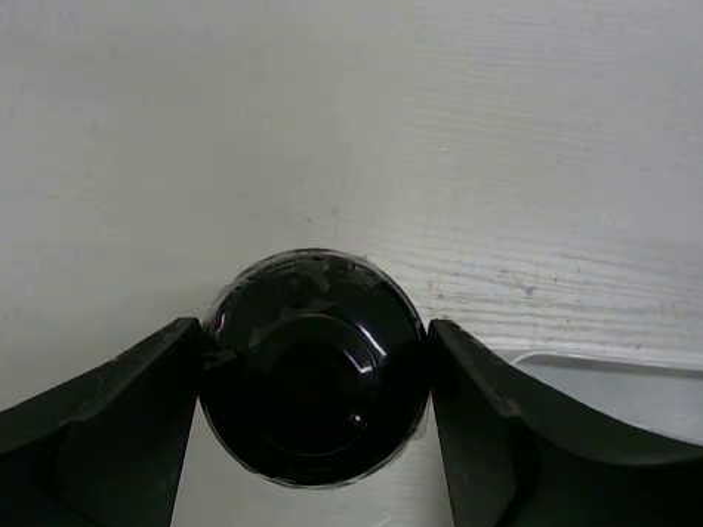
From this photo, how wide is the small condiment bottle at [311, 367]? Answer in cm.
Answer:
~5.1 centimeters
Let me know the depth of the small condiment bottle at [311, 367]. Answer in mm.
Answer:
~127 millimeters
